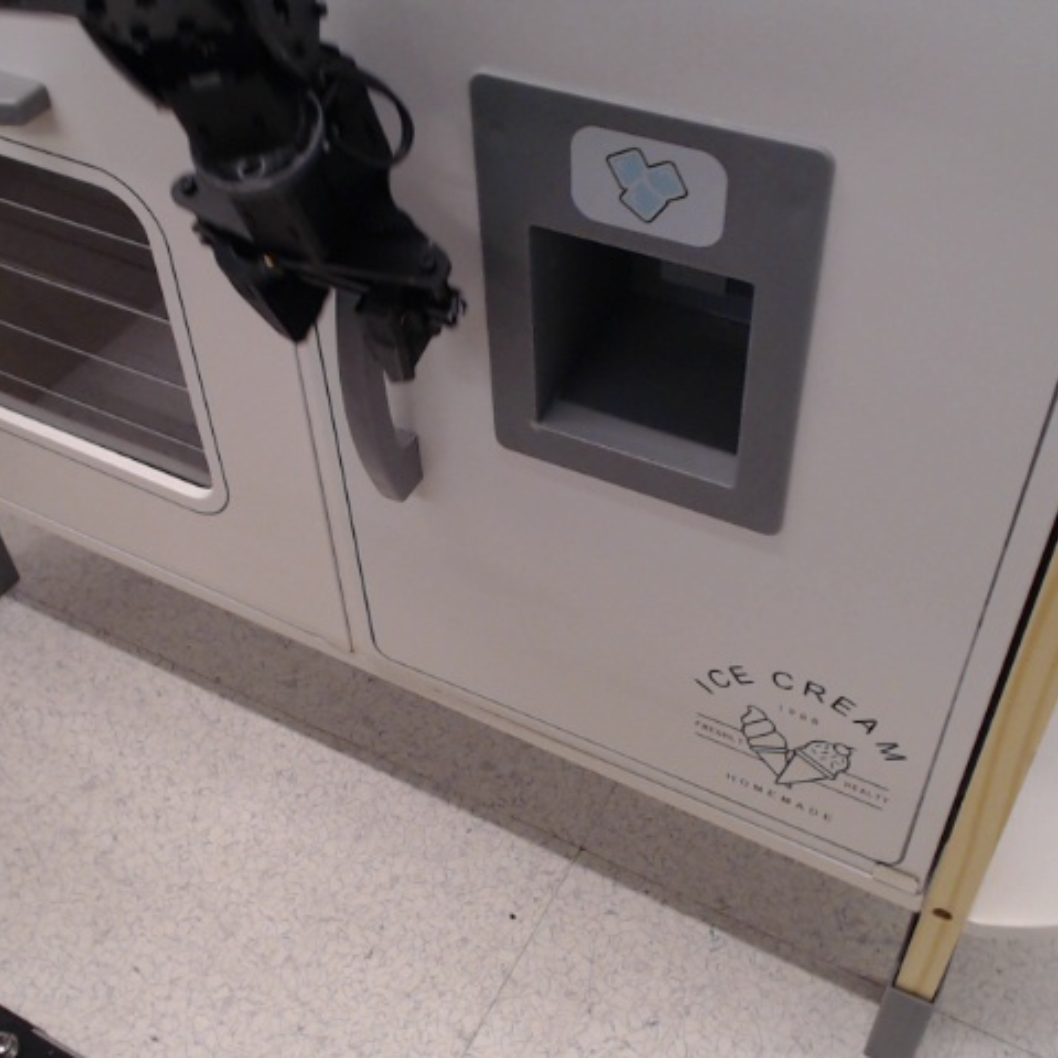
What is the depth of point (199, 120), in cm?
36.2
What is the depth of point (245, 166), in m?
0.38
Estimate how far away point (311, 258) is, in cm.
41.6
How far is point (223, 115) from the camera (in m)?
0.36
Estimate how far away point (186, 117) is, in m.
0.36
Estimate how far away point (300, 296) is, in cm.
47.8
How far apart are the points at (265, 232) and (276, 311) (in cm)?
5.6
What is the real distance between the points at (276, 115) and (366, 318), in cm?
8.3
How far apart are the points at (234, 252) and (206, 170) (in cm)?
6.3
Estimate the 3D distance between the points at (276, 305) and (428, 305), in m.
0.07
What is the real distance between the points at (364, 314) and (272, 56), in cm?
9.3
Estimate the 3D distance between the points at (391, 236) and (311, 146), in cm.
4.6
